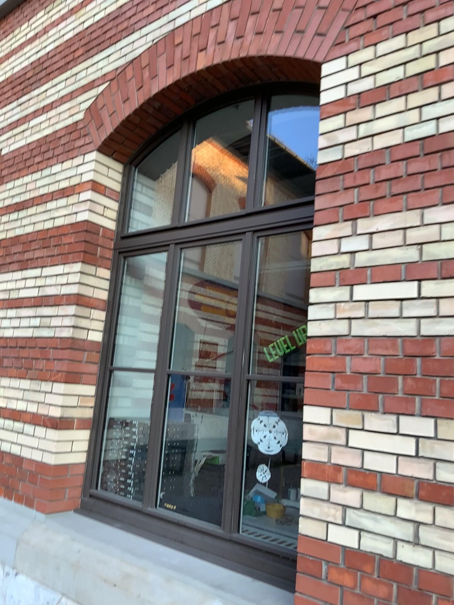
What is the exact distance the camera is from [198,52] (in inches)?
115

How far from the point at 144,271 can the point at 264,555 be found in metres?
2.03

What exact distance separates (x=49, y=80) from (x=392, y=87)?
2986 mm

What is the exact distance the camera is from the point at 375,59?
215cm

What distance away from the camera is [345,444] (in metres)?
1.91

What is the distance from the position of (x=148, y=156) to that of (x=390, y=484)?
2.69 metres

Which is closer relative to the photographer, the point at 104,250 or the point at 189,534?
the point at 189,534

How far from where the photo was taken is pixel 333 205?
2162mm

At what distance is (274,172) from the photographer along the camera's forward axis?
4.75 meters

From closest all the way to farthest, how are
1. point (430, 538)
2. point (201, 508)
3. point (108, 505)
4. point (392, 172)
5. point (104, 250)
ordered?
point (430, 538)
point (392, 172)
point (201, 508)
point (108, 505)
point (104, 250)

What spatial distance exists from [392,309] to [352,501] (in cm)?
72

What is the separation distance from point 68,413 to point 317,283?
1.88 metres

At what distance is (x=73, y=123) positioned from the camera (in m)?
3.68

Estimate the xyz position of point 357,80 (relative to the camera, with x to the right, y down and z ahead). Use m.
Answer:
(0.57, -0.94, 2.19)

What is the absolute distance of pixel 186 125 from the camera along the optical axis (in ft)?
11.4

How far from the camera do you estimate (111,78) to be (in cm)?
348

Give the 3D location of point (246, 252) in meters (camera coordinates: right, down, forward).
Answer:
(0.10, -0.23, 2.65)

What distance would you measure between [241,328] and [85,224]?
1460 millimetres

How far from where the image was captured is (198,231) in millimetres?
2963

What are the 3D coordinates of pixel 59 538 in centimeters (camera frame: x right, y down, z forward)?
(-92, 134, 277)

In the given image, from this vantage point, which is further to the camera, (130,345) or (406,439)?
(130,345)

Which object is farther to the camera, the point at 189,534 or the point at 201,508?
the point at 201,508

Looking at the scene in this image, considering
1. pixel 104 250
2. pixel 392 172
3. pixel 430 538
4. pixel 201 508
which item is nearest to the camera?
pixel 430 538
